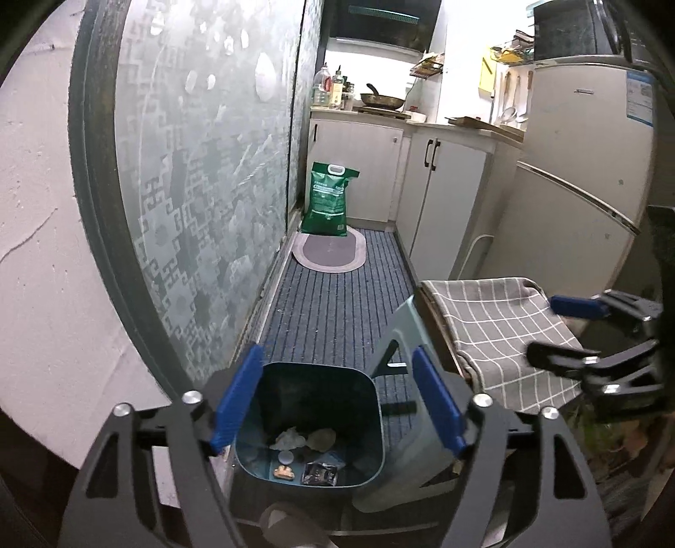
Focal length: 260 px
**Estimate how far from the lens point (146, 211) is. Measure in mm. Just the number.**
235

**Estimate how far from the lens point (428, 230) is. Measure in mm. Just the number.**
1022

**Estimate how far from the lens point (418, 491) is. Measure in mm. Just the number.**
344

